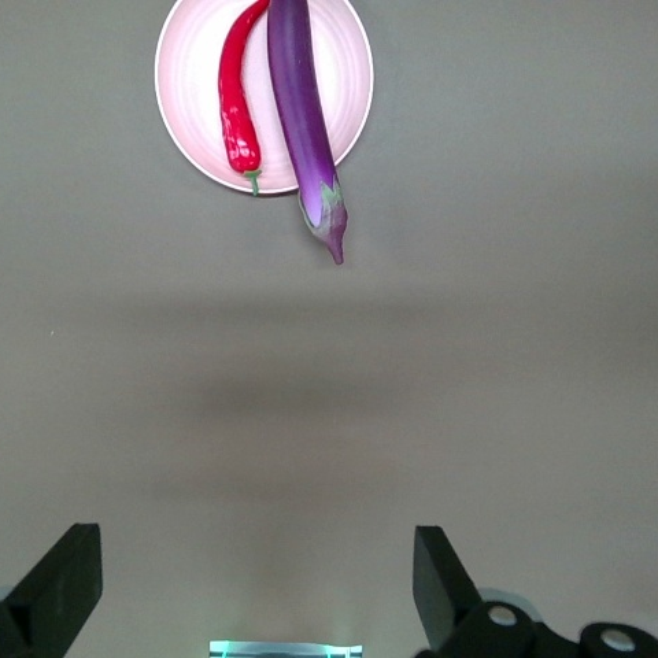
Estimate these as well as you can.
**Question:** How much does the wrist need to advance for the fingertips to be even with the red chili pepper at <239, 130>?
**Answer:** 340 mm.

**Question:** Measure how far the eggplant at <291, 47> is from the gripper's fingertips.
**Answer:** 413 mm.

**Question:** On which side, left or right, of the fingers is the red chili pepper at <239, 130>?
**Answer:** Left.

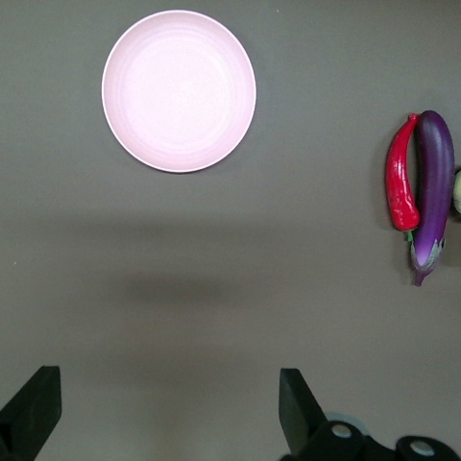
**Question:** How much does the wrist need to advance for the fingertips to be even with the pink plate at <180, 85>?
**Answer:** 347 mm.

